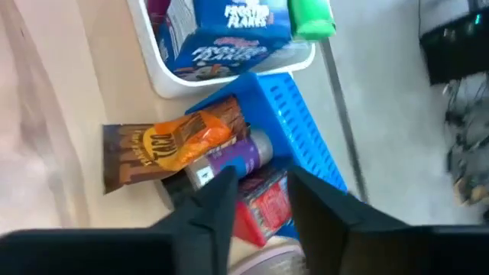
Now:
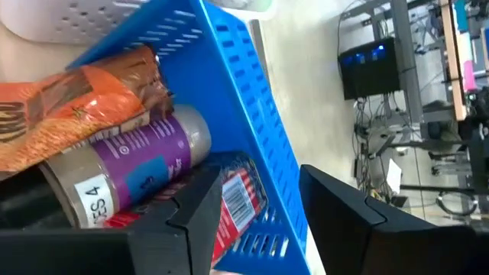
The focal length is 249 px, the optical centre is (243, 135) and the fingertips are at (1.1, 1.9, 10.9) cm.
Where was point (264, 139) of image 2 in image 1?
[304, 151]
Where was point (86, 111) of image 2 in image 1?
[203, 138]
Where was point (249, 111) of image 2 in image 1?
[293, 135]
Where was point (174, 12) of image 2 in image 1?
[249, 85]
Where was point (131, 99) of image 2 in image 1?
[225, 130]
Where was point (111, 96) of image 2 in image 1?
[215, 129]
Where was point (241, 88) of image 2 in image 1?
[286, 123]
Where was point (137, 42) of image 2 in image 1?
[228, 96]
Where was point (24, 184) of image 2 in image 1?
[178, 176]
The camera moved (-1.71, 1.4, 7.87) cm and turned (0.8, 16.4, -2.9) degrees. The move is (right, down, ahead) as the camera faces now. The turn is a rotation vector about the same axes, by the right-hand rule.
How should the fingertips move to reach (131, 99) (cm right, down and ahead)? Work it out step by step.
Match in image 1: (225, 130)
Lens distortion: small
With the camera's turn undone = (225, 130) rotated by (-0.8, -16.4, 2.9) degrees = (150, 130)
Disparity in y = 130 − 99 = 31 px
Pixels from centre = 130 − 135 = -5 px
Depth = (focal length × move down − pixels from centre × move ahead) / disparity = (249 × 1.4 − (-5) × 7.87) / 31 = (348.6 − (-39.35)) / 31 = 387.95 / 31 = 12.5 cm
Right of the camera = (x − centre x) × depth / focal length = (131 − 243) × 12.5 / 249 = -5.6 cm
Down from the camera = (y − centre y) × depth / focal length = (99 − 135) × 12.5 / 249 = -1.8 cm
Offset = (right, down, depth) − fingertips = (-5.6, -1.8, 12.5) − (1.1, 1.9, 10.9) = (-6.7, -3.7, 1.6) cm
If I closed now, would that point be between the fingertips? no
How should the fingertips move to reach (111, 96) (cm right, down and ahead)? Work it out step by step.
Match in image 1: (215, 129)
Lens distortion: small
With the camera's turn undone = (215, 129) rotated by (-0.8, -16.4, 2.9) degrees = (139, 129)
Disparity in y = 129 − 96 = 33 px
Pixels from centre = 129 − 135 = -6 px
Depth = (focal length × move down − pixels from centre × move ahead) / disparity = (249 × 1.4 − (-6) × 7.87) / 33 = (348.6 − (-47.22)) / 33 = 395.82 / 33 = 12.0 cm
Right of the camera = (x − centre x) × depth / focal length = (111 − 243) × 12.0 / 249 = -6.4 cm
Down from the camera = (y − centre y) × depth / focal length = (96 − 135) × 12.0 / 249 = -1.9 cm
Offset = (right, down, depth) − fingertips = (-6.4, -1.9, 12.0) − (1.1, 1.9, 10.9) = (-7.5, -3.8, 1.1) cm
If I closed now, would that point be between the fingertips? no
